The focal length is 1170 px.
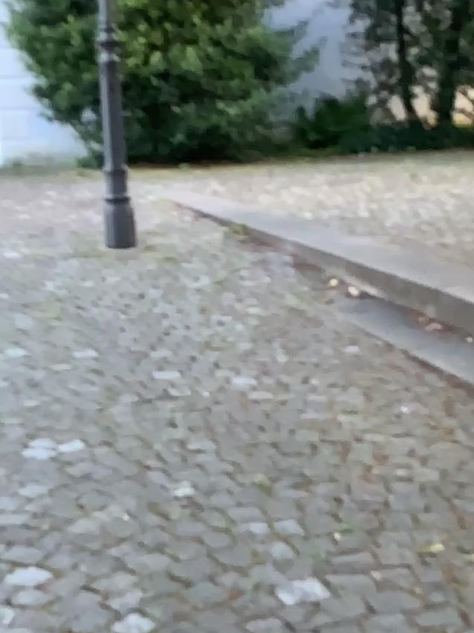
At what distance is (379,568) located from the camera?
2774mm

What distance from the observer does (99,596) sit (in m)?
2.65

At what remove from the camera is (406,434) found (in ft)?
12.2

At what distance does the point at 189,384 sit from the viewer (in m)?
4.28

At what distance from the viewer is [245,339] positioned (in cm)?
492

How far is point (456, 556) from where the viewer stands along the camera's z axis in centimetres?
283
